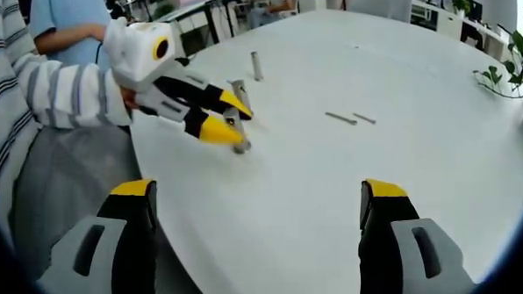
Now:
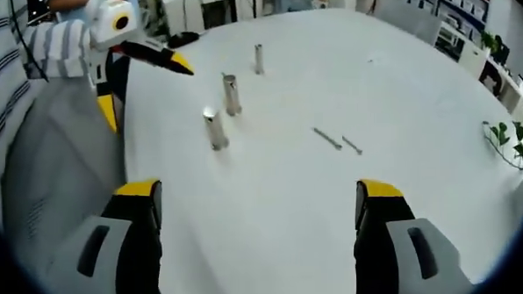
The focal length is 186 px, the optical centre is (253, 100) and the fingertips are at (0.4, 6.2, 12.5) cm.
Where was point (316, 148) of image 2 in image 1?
[333, 129]
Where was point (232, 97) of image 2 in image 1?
[244, 101]
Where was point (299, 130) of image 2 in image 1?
[313, 117]
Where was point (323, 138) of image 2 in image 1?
[337, 118]
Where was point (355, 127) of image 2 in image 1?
[362, 104]
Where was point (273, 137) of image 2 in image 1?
[291, 129]
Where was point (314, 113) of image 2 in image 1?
[321, 100]
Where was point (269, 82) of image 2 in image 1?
[271, 84]
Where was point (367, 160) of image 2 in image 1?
[381, 128]
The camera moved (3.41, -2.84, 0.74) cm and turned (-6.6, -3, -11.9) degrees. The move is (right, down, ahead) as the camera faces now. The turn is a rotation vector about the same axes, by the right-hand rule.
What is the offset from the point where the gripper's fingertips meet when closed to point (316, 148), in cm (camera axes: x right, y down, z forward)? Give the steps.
In image 1: (333, 129)
Lens distortion: small
Without the rotation = (333, 129) rotated by (6.6, 3, 11.9) degrees = (338, 125)
Shift in y = 125 - 148 = -23 px
Pixels from centre = 125 - 100 = 25 px
Depth = (focal length * move down - pixels from centre * move ahead) / shift = (186 * (-2.84) - 25 * 0.74) / (-23) = (-528.24 - 18.5) / (-23) = -546.74 / (-23) = 23.8 cm
Right of the camera: about 8.6 cm
Down from the camera: about 6.5 cm
Offset = (right, down, depth) - fingertips = (8.6, 6.5, 23.8) - (0.4, 6.2, 12.5) = (8.2, 0.3, 11.3) cm
Between the fingers? no
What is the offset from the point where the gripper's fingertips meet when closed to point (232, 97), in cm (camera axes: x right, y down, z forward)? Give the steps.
In image 1: (244, 101)
Lens distortion: small
Without the rotation = (244, 101) rotated by (6.6, 3, 11.9) degrees = (256, 79)
Shift in x = 256 - 232 = 24 px
Pixels from centre = 256 - 253 = 3 px
Depth = (focal length * move right - pixels from centre * move ahead) / shift = (186 * 3.41 - 3 * 0.74) / 24 = (634.26 - 2.22) / 24 = 632.04 / 24 = 26.3 cm
Right of the camera = (x - centre x) * depth / focal length = (232 - 253) * 26.3 / 186 = -3.0 cm
Down from the camera = (y - centre y) * depth / focal length = (97 - 100) * 26.3 / 186 = -0.4 cm
Offset = (right, down, depth) - fingertips = (-3.0, -0.4, 26.3) - (0.4, 6.2, 12.5) = (-3.4, -6.6, 13.8) cm
Between the fingers? no
